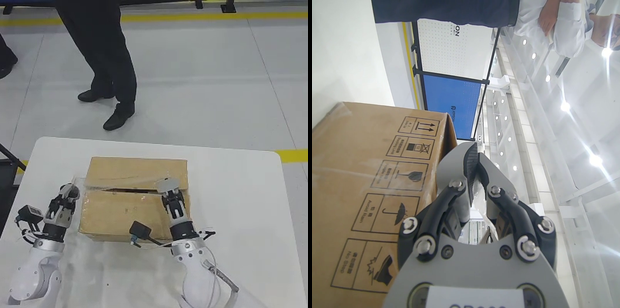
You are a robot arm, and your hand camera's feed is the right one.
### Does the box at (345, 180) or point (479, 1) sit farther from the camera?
point (479, 1)

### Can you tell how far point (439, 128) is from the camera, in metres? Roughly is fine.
about 0.20 metres

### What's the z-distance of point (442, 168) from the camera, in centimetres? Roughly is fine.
about 11 centimetres

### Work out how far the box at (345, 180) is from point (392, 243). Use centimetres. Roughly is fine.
about 8 centimetres

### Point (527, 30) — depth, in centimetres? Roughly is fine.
about 62 centimetres

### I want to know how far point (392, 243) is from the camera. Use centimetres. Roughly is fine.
about 11 centimetres

